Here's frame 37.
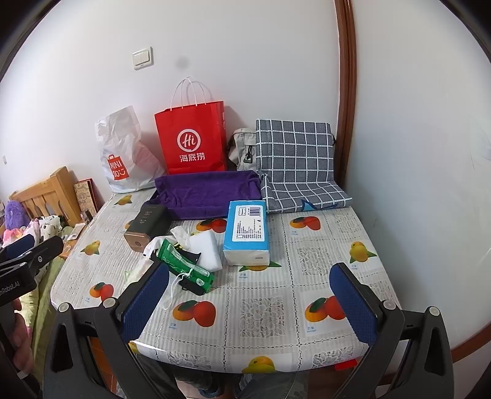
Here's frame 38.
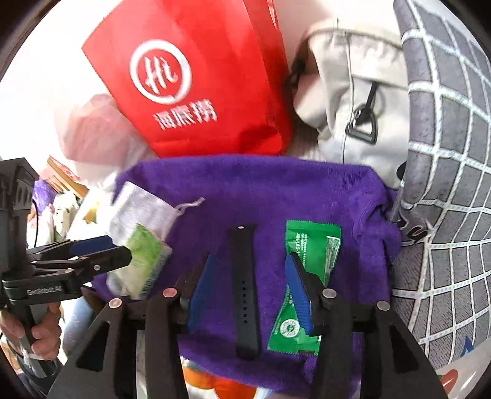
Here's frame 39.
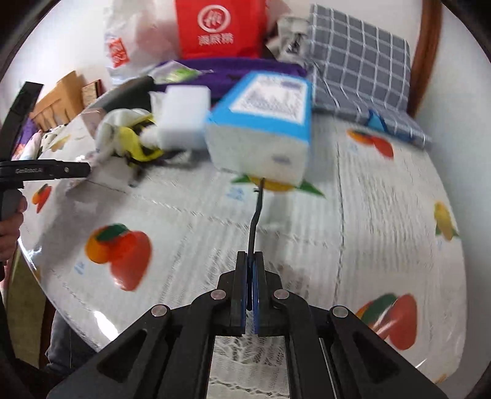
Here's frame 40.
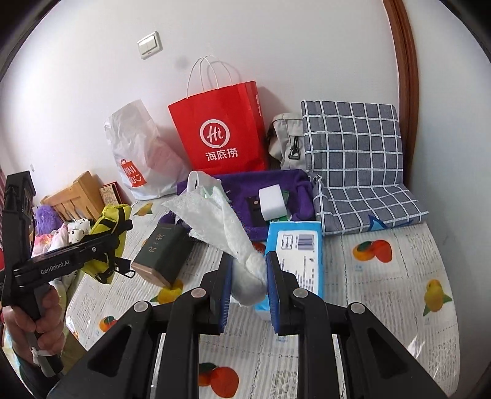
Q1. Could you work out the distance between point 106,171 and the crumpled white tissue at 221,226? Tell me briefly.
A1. Somewhere around 100.2 cm.

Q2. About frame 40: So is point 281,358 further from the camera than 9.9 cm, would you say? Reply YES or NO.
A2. YES

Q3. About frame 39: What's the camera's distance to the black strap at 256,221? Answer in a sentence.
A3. I'd estimate 14.6 cm.

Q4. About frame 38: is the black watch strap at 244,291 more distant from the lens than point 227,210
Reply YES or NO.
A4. NO

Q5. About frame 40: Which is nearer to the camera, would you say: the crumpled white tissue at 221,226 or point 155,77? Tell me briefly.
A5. Going with the crumpled white tissue at 221,226.

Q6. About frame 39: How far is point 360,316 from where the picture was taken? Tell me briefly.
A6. 10.8 cm or so.

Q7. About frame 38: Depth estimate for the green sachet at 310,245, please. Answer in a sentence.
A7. I'd estimate 16.4 cm.

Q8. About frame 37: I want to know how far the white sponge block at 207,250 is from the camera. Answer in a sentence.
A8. The camera is 35.2 cm from the white sponge block at 207,250.

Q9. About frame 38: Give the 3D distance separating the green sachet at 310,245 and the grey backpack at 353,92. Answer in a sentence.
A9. It's about 15.4 cm.

